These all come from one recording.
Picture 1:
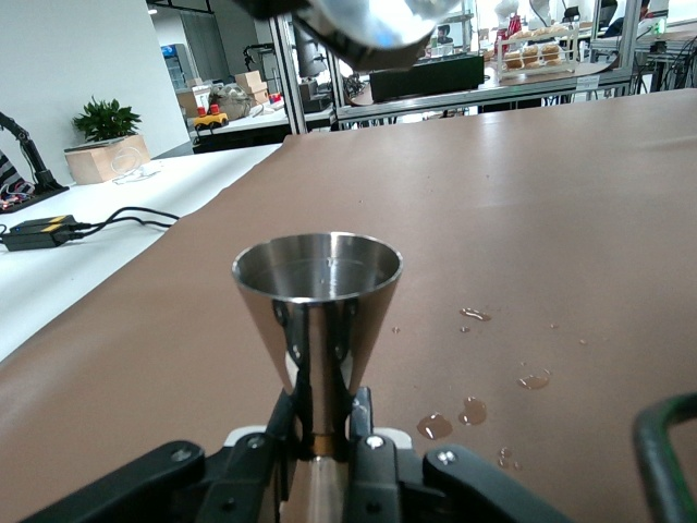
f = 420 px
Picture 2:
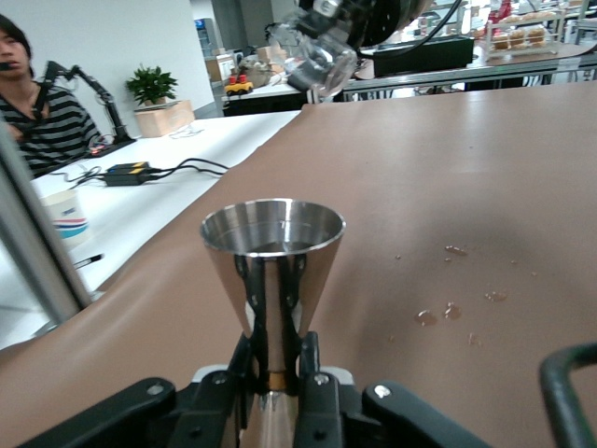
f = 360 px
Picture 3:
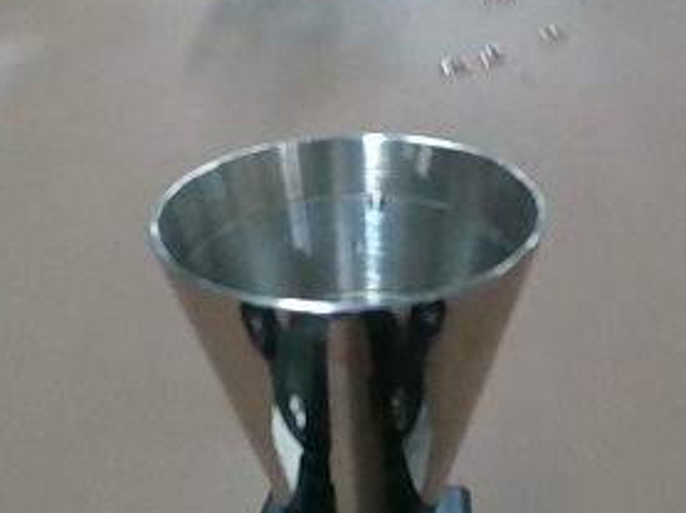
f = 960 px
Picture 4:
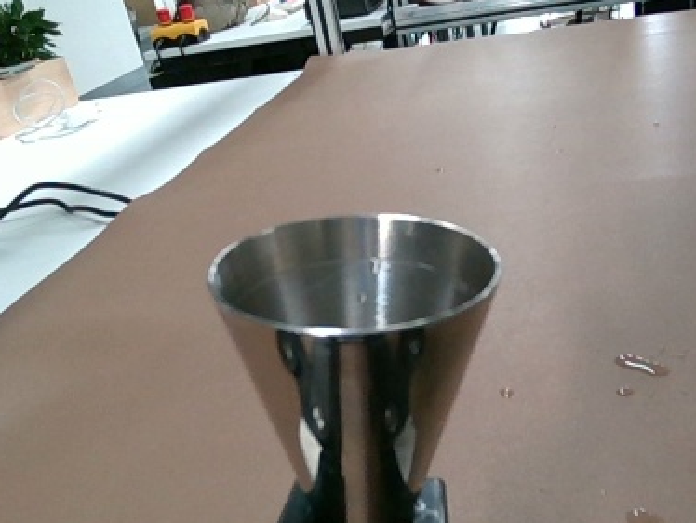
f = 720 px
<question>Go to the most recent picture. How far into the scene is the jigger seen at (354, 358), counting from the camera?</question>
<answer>4.0 in</answer>
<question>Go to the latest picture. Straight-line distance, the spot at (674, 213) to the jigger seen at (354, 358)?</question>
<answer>18.7 in</answer>
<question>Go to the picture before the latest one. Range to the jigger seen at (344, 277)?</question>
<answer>5.4 in</answer>
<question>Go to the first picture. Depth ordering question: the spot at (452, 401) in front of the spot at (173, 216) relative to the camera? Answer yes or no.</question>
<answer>Yes</answer>
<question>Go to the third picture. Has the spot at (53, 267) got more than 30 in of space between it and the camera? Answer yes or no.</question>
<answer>No</answer>
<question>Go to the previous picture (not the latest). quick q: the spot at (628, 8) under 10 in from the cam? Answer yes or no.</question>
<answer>No</answer>
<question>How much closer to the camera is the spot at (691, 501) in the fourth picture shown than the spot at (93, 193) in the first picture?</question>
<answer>33.3 in</answer>
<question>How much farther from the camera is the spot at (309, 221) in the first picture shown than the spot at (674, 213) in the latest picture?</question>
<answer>5.3 in</answer>
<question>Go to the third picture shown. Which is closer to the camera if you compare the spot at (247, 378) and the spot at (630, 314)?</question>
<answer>The spot at (247, 378)</answer>
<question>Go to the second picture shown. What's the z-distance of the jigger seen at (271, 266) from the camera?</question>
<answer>3.9 in</answer>
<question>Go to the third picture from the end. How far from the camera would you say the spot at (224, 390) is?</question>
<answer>4.4 in</answer>
